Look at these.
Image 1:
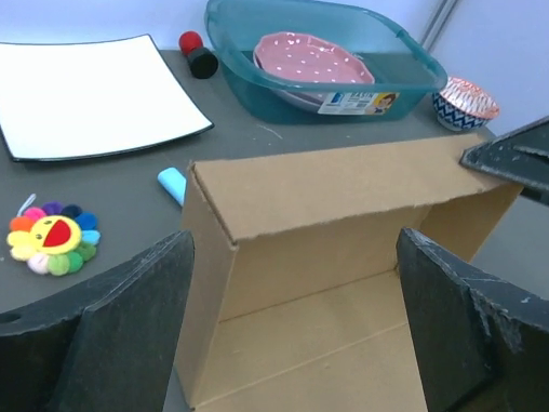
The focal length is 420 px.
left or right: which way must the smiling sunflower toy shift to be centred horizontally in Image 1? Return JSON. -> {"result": "right"}
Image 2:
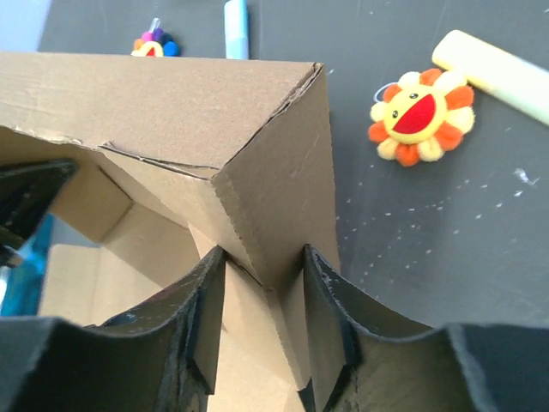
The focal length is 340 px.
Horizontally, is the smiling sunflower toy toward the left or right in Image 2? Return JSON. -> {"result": "right"}
